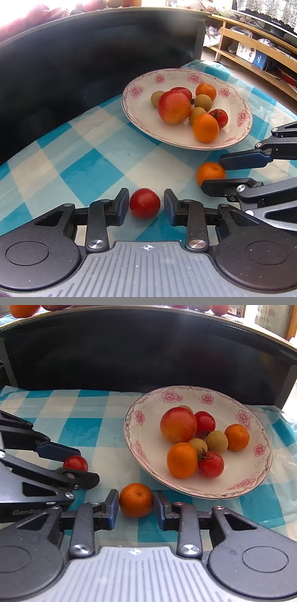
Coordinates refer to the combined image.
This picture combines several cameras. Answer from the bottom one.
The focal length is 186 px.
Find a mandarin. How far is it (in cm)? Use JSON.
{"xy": [136, 499], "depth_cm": 13.5}
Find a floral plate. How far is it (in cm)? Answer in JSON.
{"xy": [255, 475], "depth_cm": 16.3}
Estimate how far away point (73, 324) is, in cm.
24.4
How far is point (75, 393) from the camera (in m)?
0.31
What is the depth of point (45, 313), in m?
0.25
